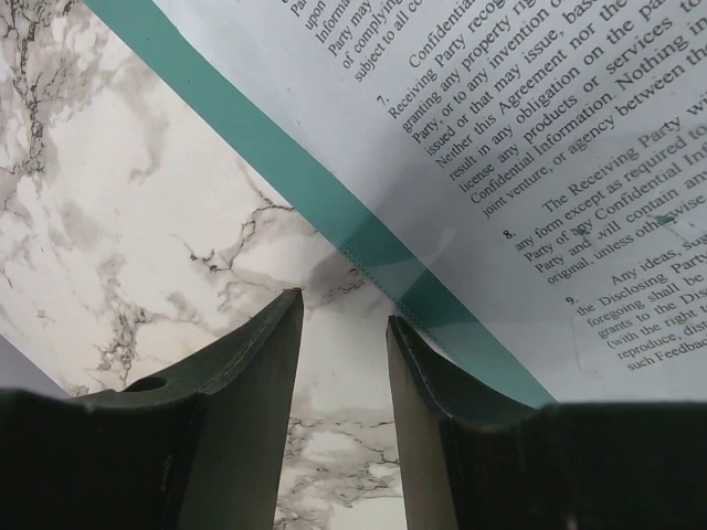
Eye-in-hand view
The spot seen at [133, 221] is less than 10 centimetres from camera, true? Answer: No.
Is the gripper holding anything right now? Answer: No, its jaws are open with nothing held between them.
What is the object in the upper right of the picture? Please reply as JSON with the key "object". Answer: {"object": "printed document in a clear sleeve with a green edge"}
Which is closer: the folder seen at [277, 167], the spot at pixel [449, 451]? Answer: The spot at pixel [449, 451].
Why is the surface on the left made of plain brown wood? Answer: It isn't brown wood; it has a white marble pattern with dark grey veins.
does the spot at pixel [375, 415] sit further than 10 centimetres away from the lens Answer: Yes.
